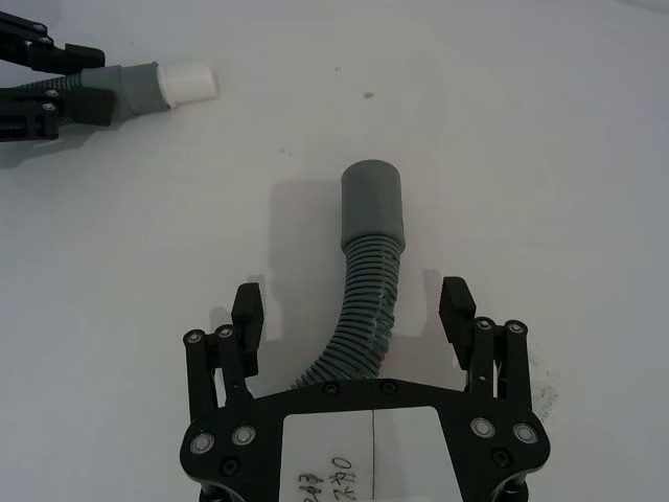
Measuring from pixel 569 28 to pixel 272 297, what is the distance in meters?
0.23

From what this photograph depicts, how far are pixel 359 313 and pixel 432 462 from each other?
0.209 ft

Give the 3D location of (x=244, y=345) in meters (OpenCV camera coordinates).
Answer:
(-0.034, 0.034, 0.149)

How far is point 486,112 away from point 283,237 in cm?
12.8

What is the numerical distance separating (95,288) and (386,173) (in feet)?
0.45

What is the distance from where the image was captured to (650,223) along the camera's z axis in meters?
0.19

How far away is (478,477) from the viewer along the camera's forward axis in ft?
0.31

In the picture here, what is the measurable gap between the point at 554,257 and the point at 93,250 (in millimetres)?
212

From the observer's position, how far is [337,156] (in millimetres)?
208

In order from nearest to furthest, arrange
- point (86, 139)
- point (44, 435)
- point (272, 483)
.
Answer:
point (272, 483) → point (44, 435) → point (86, 139)

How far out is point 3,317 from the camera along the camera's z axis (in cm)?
17.7

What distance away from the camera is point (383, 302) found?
15.1 cm

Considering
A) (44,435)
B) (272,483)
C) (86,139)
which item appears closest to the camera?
(272,483)

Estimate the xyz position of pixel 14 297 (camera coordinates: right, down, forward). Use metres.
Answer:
(-0.143, 0.021, 0.181)

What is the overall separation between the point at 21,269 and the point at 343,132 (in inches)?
6.52

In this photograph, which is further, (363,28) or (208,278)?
(363,28)

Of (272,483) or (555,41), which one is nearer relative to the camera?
(272,483)

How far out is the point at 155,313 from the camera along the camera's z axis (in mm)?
177

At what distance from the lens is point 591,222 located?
0.630 ft

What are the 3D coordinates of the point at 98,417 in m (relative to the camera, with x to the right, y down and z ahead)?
(-0.093, 0.065, 0.159)

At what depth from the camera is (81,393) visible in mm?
163

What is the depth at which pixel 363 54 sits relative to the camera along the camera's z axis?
23.6 centimetres

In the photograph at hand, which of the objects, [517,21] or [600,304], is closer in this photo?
[600,304]
